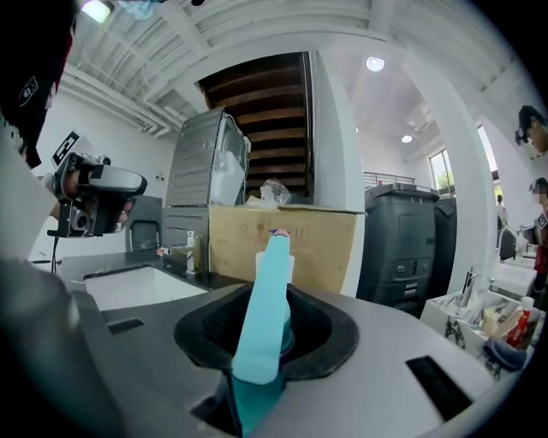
- In this image, which is closer: the spot at pixel column 219, row 276 or the spot at pixel column 202, row 284? Return JSON.
- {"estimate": "spot at pixel column 202, row 284"}
- Measured from the camera, is the spot at pixel column 199, row 133 farther than the spot at pixel column 294, row 229? Return JSON.
- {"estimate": true}
- Determine whether the spot at pixel column 199, row 168 or the spot at pixel column 210, row 104 is closer to the camera. Return JSON.
- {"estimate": "spot at pixel column 199, row 168"}
- How far away from the viewer does the spot at pixel column 317, row 282 sit, in centimetres? Return JSON.
- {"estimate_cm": 37.4}
